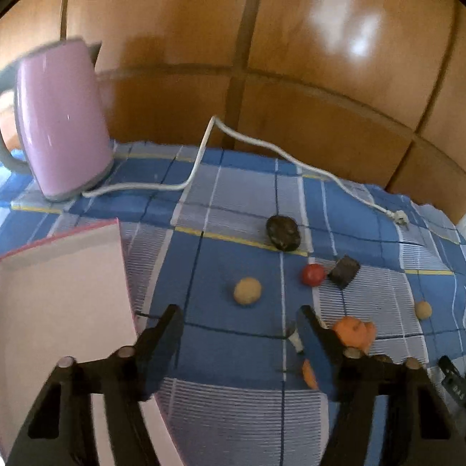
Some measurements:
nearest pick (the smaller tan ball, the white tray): The white tray
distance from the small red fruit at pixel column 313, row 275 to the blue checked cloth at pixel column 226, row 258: 9.7 cm
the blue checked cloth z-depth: 24.1 cm
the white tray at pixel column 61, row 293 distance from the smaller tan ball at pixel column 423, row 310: 45.2 cm
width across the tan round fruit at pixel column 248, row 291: 2.7 cm
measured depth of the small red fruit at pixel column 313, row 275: 22.8 cm
